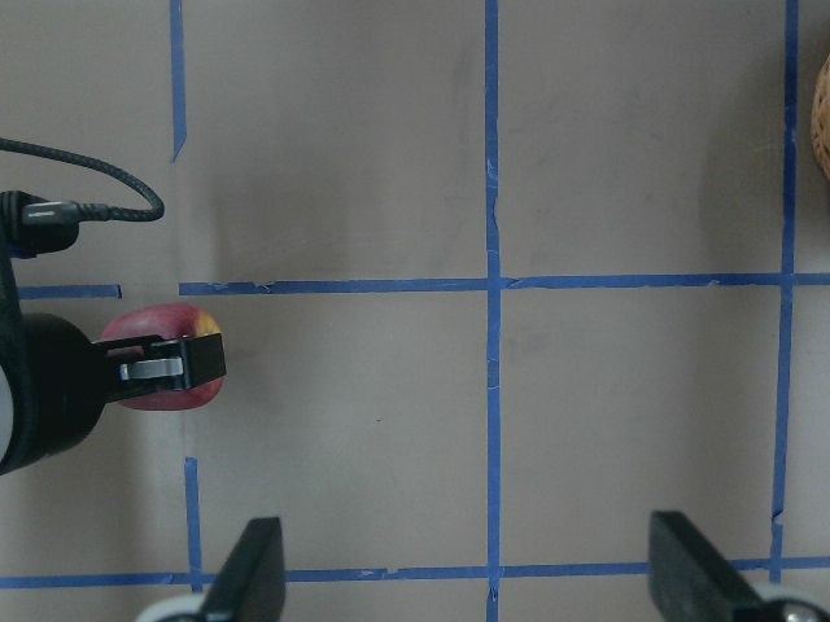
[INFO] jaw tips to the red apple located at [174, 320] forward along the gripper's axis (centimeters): 24.7
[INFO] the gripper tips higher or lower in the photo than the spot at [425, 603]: higher
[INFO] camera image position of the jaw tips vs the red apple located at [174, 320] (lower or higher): lower
